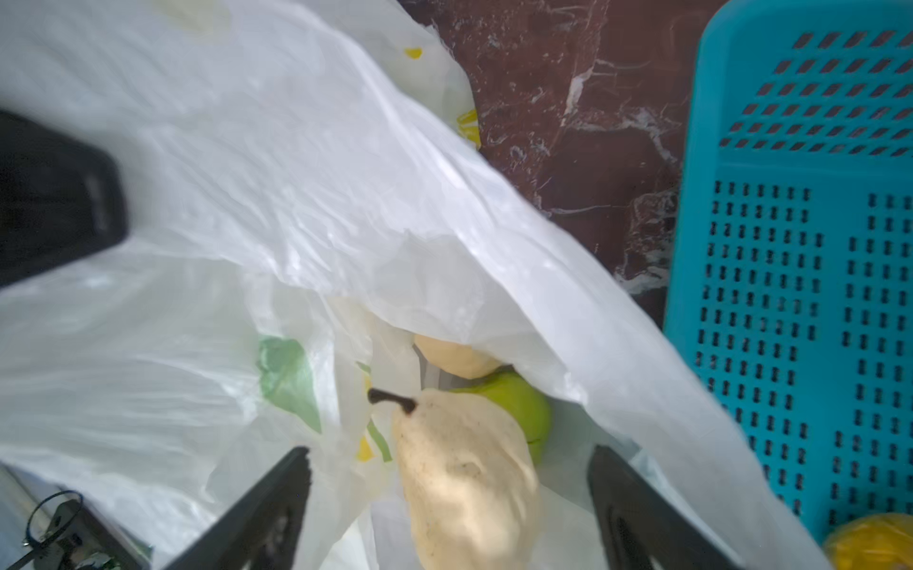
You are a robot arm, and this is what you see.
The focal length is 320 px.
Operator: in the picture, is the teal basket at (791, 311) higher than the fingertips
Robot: Yes.
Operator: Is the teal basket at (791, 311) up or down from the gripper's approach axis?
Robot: Down.
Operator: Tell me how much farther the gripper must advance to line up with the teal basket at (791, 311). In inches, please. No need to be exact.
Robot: 5 in.
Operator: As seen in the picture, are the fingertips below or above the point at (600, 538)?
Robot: Above.
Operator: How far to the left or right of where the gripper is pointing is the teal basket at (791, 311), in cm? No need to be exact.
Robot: 24 cm right.
